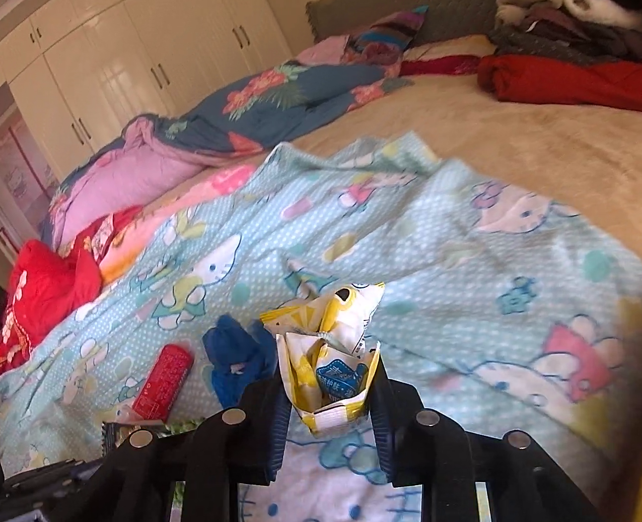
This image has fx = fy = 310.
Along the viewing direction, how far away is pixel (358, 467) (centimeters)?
Around 12.7 cm.
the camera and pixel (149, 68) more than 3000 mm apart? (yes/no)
No.
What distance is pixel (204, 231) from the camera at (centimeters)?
Around 38.8 cm.
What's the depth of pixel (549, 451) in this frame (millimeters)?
Around 94 mm.
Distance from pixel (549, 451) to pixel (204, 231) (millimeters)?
Around 413 mm.
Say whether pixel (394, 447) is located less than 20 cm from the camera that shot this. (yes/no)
Yes.
